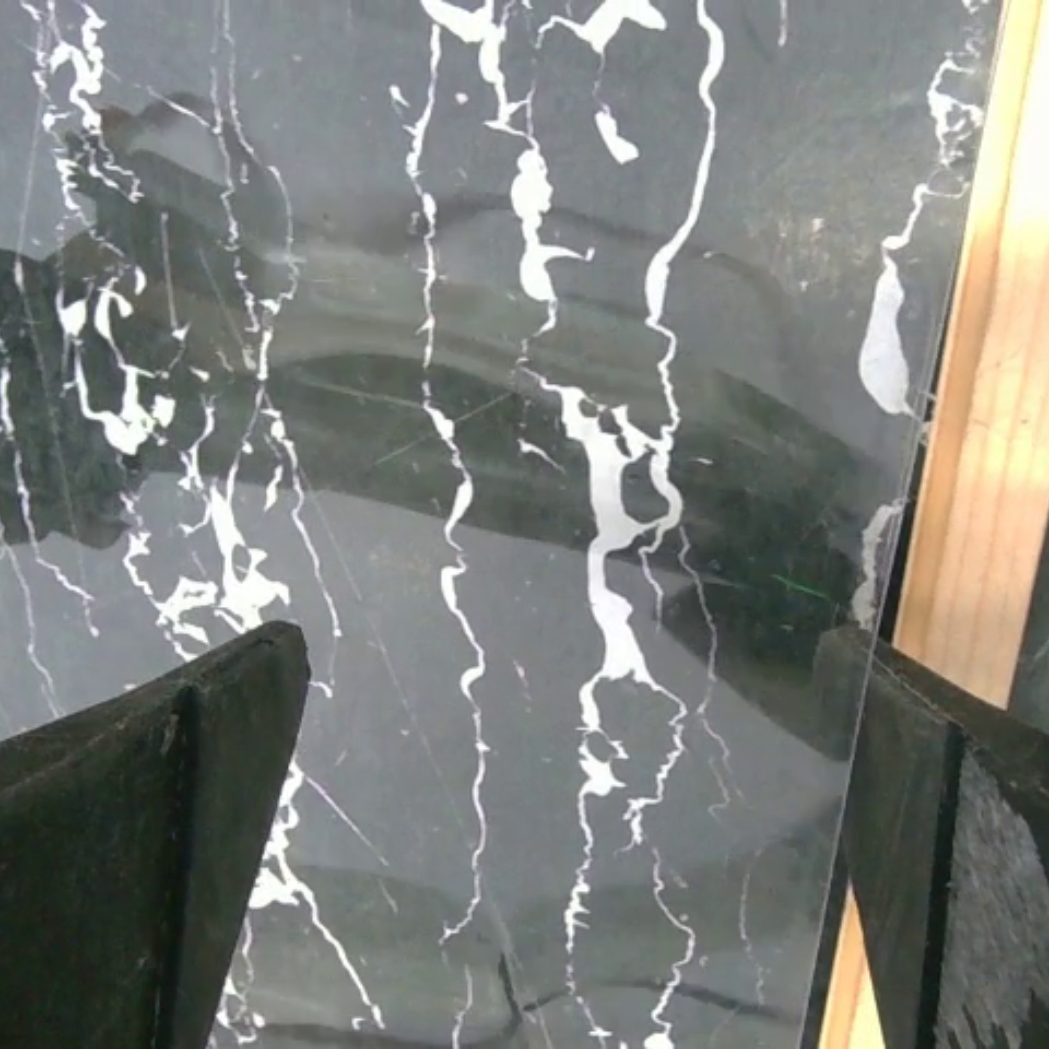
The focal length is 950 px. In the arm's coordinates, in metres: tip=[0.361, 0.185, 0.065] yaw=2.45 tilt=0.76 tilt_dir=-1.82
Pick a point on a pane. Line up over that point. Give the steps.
Pane: pixel (387, 315)
Going straight down, the gripper lands at: (656, 574)
Error right in the image ≈ -0.059 m
Error up in the image ≈ 0.052 m
Image right, in the arm's axes = (cos(yaw), sin(yaw)) = (cos(2.45), sin(2.45)) = (-0.770, 0.638)
Image up, in the arm's axes = (-sin(yaw), cos(yaw)) = (-0.638, -0.770)
Move = error right × image right + error up × image up = -0.059 × (-0.770, 0.638) + 0.052 × (-0.638, -0.770) = (0.012, -0.078) m
New position = tip + move = (0.361, 0.185) + (0.012, -0.078) = (0.373, 0.107) m
Distance to move = √(0.012² + (-0.078)²) = 0.079 m
Lined up already (within 0.02 m)? 0.079 ≥ 0.02, so no
